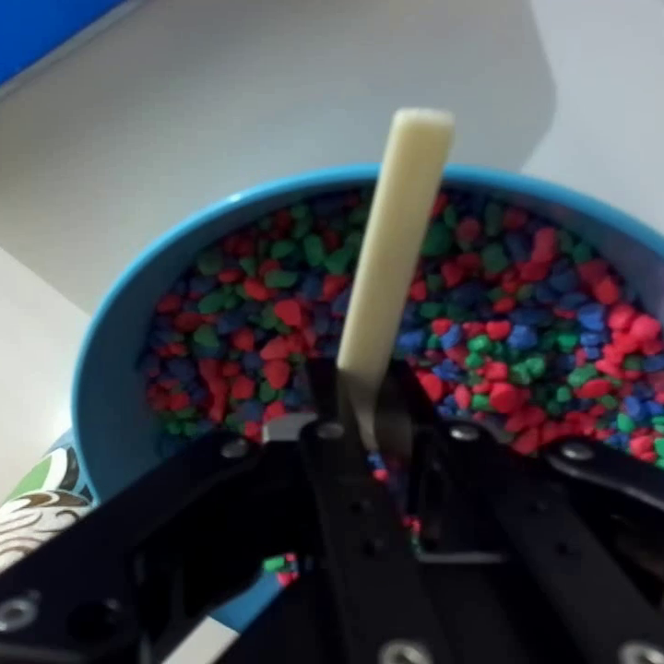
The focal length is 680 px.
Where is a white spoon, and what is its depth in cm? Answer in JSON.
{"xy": [392, 258], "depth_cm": 13.9}
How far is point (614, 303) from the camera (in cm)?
16.6
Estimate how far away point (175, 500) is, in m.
0.106
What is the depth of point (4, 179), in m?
0.229
